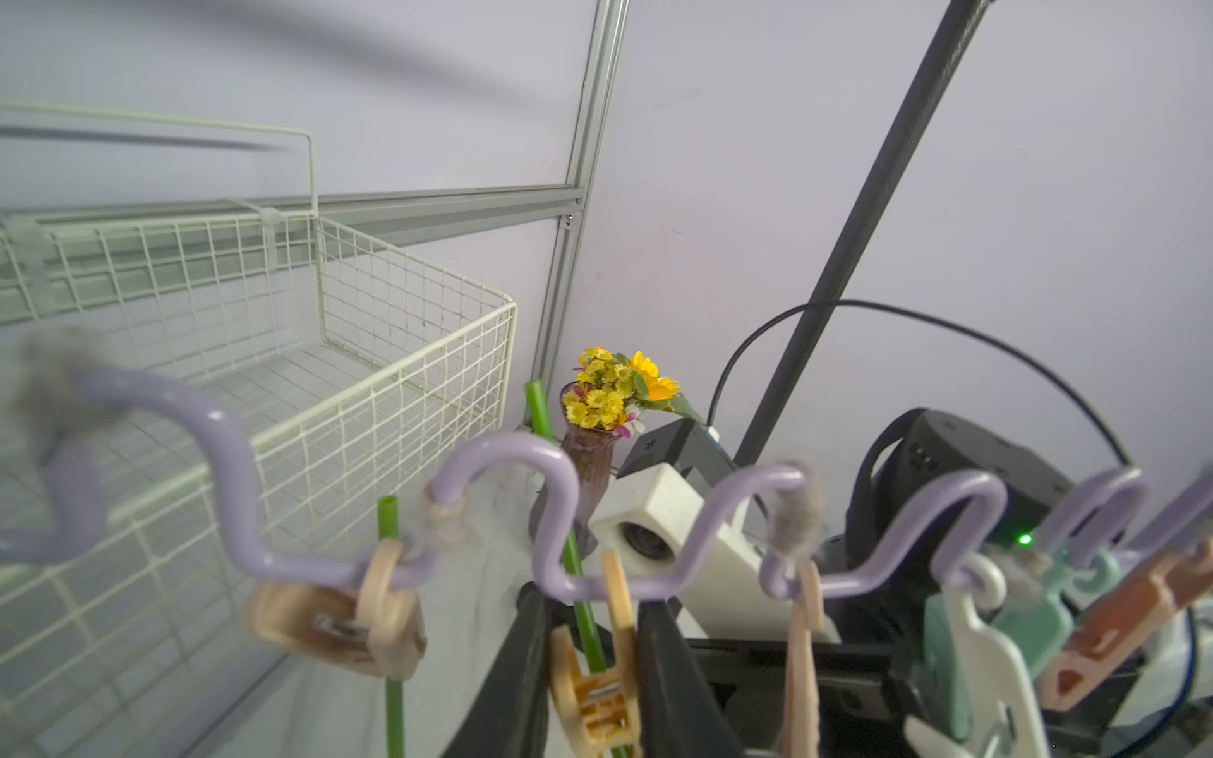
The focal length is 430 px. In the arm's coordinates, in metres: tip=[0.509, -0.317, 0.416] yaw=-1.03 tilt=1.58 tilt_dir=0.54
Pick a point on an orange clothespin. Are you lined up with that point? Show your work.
Orange clothespin: pixel (594, 701)
Where the gripper would land if lowered vertically: (597, 614)
Offset right in the picture ≈ 0.001 m
Offset up in the picture ≈ -0.014 m
Picture right, in the arm's axes = (cos(yaw), sin(yaw)) = (cos(-1.03), sin(-1.03)) = (0.515, -0.857)
Picture up, in the arm's axes = (-sin(yaw), cos(yaw)) = (0.857, 0.515)
Move = offset right × picture right + offset up × picture up = 0.001 × (0.515, -0.857) + (-0.014) × (0.857, 0.515) = (-0.011, -0.008) m
Goal = tip + move = (0.509, -0.317) + (-0.011, -0.008) = (0.498, -0.325) m
Length of the move = √((-0.011)² + (-0.008)²) = 0.014 m
Lined up (within 0.02 m)? 0.014 < 0.02, so yes
